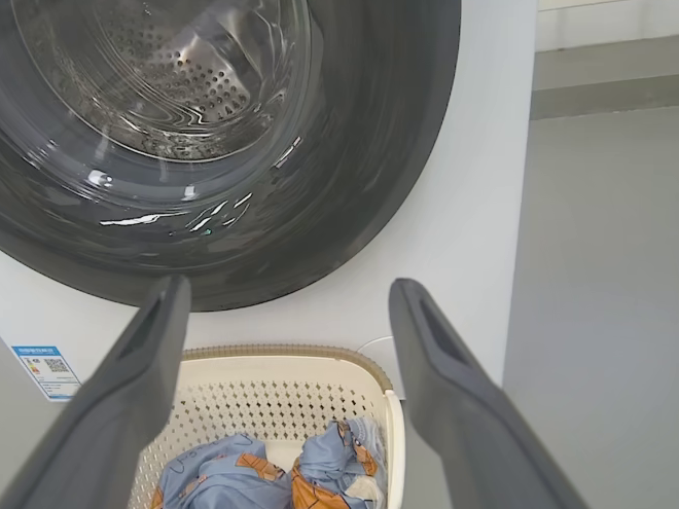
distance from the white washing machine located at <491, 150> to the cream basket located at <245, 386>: 35 centimetres
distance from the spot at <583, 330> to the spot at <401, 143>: 46 centimetres
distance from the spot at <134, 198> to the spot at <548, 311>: 55 centimetres
